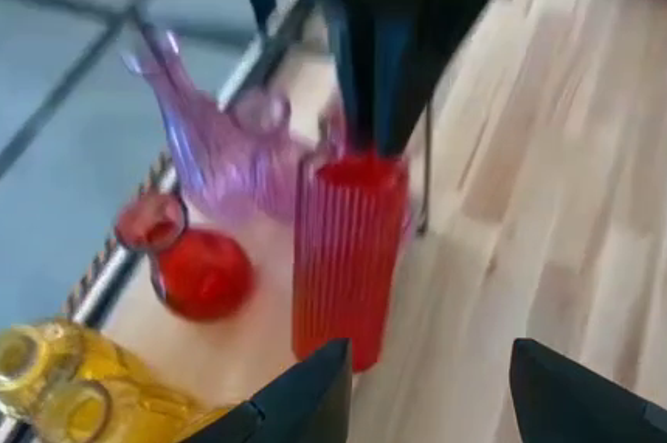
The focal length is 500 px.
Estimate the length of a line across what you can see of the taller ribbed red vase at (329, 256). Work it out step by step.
Real span ≈ 5.1 cm
Endpoints: (294, 251), (394, 267)
Apparent span = √((394 − 294)² + (267 − 251)²) = 101 px
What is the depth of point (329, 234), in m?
0.24
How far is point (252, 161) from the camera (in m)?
0.35
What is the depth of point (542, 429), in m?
0.09
